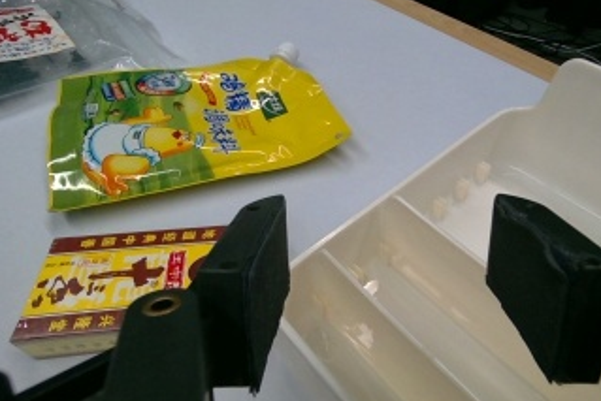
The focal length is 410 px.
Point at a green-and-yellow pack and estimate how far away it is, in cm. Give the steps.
Pixel: (159, 130)
Edge pixels: (49, 147), (328, 100)
Span in pixels = sqrt((328 - 49)^2 + (147 - 100)^2) = 283 px
Real span: about 19.9 cm
Distance from the camera = focal length * real span / span in pixels = 410 * 19.9 / 283 = 28.8 cm
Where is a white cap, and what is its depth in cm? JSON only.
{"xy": [285, 51], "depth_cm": 36.5}
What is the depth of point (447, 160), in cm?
24.5
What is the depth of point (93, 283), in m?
0.208
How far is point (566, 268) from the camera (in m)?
0.070
